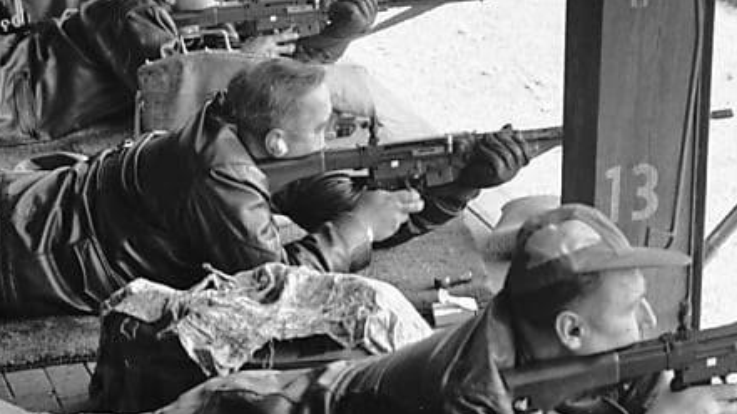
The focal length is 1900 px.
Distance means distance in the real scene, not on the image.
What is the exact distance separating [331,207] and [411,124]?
1.23 metres

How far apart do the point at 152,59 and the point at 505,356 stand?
2.51 m

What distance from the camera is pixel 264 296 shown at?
3.96m

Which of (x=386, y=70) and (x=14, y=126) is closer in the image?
(x=14, y=126)

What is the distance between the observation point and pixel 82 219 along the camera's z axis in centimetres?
440

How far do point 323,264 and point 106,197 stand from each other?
0.53 meters

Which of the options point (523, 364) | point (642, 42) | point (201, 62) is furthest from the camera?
point (201, 62)

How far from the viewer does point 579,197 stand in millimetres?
4006

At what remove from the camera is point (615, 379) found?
315 cm

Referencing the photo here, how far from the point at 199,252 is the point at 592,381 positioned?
1376 mm

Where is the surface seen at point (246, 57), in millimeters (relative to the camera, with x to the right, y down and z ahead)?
(-341, -418, 5304)

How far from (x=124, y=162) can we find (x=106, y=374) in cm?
65

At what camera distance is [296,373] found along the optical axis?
11.7 feet

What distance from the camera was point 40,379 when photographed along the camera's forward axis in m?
4.24

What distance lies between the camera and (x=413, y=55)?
897 cm

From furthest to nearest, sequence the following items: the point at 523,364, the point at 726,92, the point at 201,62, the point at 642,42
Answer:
the point at 726,92
the point at 201,62
the point at 642,42
the point at 523,364

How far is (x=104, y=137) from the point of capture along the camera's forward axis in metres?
5.60

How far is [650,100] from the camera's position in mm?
3922

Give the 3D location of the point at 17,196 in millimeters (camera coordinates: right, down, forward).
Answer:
(-825, -25, 4456)

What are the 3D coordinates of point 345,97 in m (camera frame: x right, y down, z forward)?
(-0.07, -0.30, 5.28)

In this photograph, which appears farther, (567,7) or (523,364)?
(567,7)

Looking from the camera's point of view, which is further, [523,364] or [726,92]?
[726,92]

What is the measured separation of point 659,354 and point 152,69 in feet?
8.03
